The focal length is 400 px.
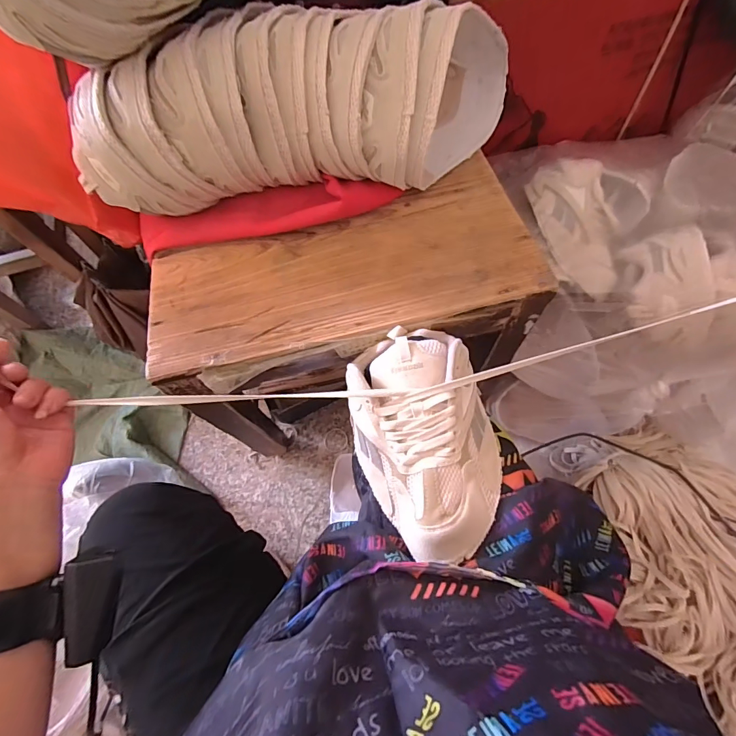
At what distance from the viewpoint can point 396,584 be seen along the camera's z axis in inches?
10.57

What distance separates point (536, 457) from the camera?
2.495ft

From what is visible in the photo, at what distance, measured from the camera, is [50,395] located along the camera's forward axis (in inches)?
13.43

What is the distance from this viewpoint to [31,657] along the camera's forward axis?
0.260 metres

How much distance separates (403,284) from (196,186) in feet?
0.773

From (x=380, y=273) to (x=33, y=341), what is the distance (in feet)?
2.889

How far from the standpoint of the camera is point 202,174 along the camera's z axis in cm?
40.3

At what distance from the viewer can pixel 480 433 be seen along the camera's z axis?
0.388m

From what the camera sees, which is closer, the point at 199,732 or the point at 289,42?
the point at 199,732

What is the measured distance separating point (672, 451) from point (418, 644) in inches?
27.78

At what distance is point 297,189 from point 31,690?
48.2 centimetres

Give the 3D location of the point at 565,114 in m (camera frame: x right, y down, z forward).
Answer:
(0.345, -0.442, 0.703)

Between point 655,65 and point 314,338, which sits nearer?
point 314,338

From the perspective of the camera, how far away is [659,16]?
60.0cm

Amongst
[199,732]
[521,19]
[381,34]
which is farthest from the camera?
[521,19]

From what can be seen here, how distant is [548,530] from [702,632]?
403 mm

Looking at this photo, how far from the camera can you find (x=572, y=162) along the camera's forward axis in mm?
549

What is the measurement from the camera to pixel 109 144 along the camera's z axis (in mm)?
369

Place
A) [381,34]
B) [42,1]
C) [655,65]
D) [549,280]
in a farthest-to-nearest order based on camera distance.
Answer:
[655,65], [549,280], [381,34], [42,1]

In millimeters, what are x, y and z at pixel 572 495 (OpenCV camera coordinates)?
(216, 135, 426)

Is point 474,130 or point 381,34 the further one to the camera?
point 474,130

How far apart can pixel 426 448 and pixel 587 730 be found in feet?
0.701

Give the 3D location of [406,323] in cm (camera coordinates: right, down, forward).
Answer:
(4.0, -4.6, 41.5)
